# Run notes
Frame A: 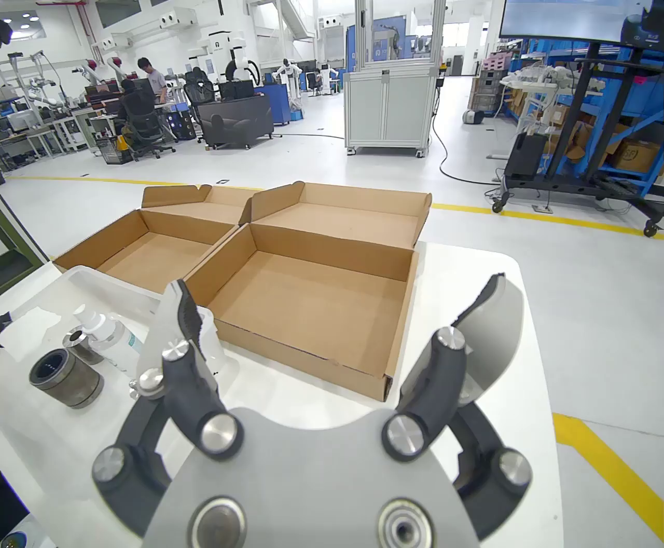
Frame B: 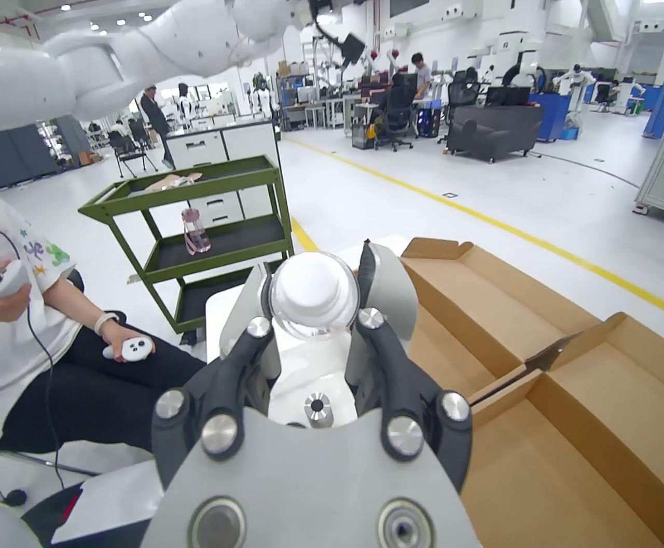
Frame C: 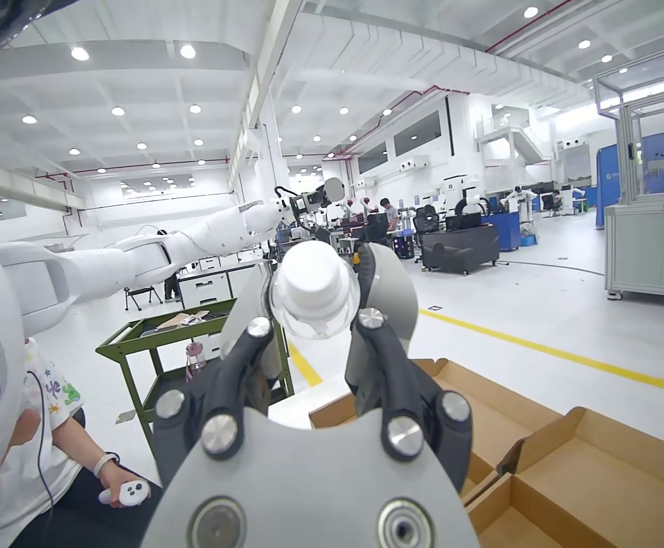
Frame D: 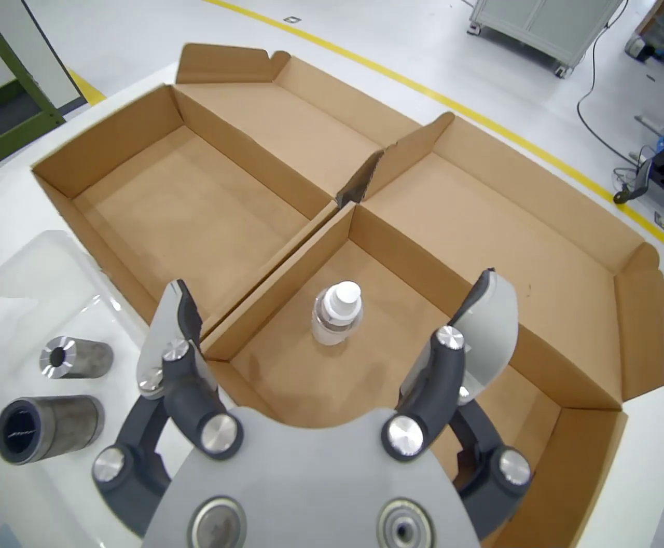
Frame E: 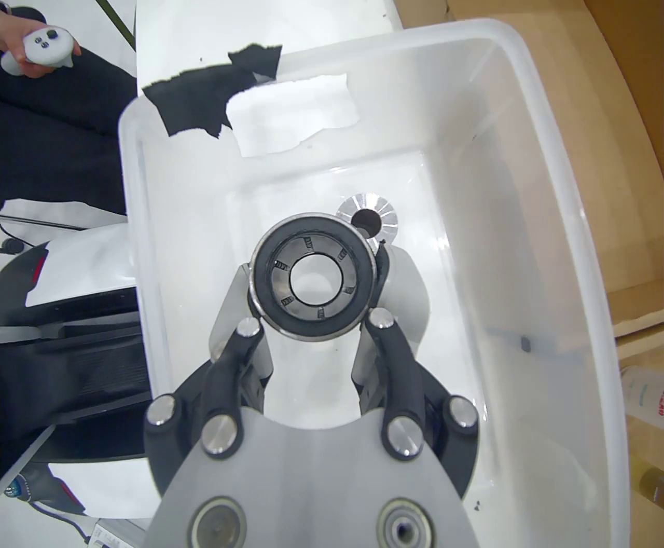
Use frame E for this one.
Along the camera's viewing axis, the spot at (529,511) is 14.3 centimeters out.
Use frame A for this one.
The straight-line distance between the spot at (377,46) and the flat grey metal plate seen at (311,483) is 321.4 centimeters.
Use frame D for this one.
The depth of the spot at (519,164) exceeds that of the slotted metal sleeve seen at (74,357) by 12.0 centimeters.
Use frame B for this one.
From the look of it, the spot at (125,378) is 64.1 centimeters from the camera.
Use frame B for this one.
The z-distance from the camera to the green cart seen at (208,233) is 132.7 centimeters.
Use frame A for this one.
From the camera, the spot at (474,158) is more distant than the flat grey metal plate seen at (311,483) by 243.2 centimeters.
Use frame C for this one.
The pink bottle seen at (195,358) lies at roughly 122.6 centimeters from the camera.
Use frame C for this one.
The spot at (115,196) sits 619.1 centimeters from the camera.
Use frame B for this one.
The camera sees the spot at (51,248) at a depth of 67.6 centimeters.
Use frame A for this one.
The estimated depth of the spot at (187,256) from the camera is 53.8 centimeters.
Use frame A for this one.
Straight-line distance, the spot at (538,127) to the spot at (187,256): 240.3 centimeters.
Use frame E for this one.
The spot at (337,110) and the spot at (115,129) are 50.0 centimeters apart.
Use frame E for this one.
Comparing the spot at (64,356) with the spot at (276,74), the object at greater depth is the spot at (64,356).
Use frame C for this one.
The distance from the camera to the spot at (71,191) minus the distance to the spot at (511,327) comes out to 400.3 centimeters.
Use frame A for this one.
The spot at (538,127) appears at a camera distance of 167.7 centimeters.
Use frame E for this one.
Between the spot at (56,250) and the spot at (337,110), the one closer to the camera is the spot at (337,110).
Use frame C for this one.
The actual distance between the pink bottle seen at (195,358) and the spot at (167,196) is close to 651.2 centimeters.
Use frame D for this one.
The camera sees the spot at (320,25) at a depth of 178.0 centimeters.
